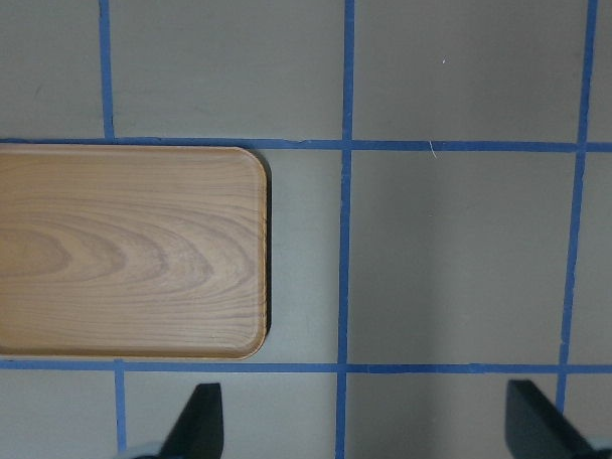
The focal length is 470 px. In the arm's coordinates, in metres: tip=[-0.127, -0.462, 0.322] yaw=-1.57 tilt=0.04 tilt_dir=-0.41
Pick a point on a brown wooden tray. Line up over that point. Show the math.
Brown wooden tray: at (133, 245)
Where the gripper would land: (334, 256)
Offset right in the picture ≈ -0.211 m
Offset up in the picture ≈ 0.017 m
Picture right, in the arm's axes = (cos(yaw), sin(yaw)) = (cos(-1.57), sin(-1.57)) = (0.001, -1.000)
Picture up, in the arm's axes = (-sin(yaw), cos(yaw)) = (1.000, 0.001)
Move = offset right · picture right + offset up · picture up = -0.211 · (0.001, -1.000) + 0.017 · (1.000, 0.001) = (0.017, 0.211) m
New position = tip + move = (-0.127, -0.462) + (0.017, 0.211) = (-0.110, -0.251) m
Length of the move = √(0.017² + 0.211²) = 0.212 m
Lined up already (within 0.02 m)? 0.212 ≥ 0.02, so no
